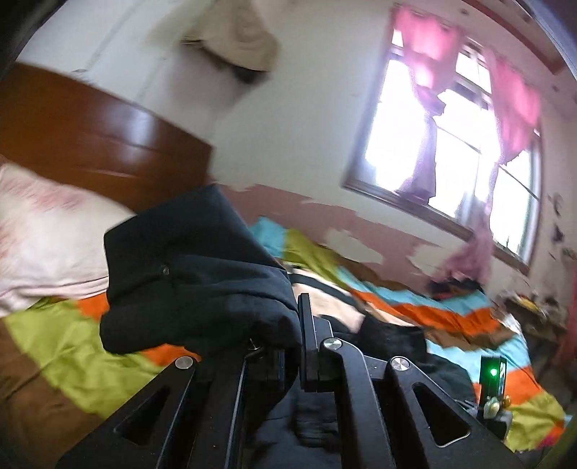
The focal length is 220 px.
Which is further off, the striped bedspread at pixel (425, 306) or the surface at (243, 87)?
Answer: The surface at (243, 87).
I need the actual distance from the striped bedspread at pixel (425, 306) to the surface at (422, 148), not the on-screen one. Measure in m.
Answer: About 0.93 m.
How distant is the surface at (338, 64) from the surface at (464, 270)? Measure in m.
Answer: About 1.65 m.
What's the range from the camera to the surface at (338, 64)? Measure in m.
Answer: About 1.16 m.
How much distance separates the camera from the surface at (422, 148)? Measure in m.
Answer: About 1.08 m.
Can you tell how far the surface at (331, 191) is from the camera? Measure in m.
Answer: About 1.29 m.
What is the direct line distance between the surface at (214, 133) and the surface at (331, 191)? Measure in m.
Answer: About 0.86 m.
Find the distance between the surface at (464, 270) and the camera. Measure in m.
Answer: About 1.09 m.
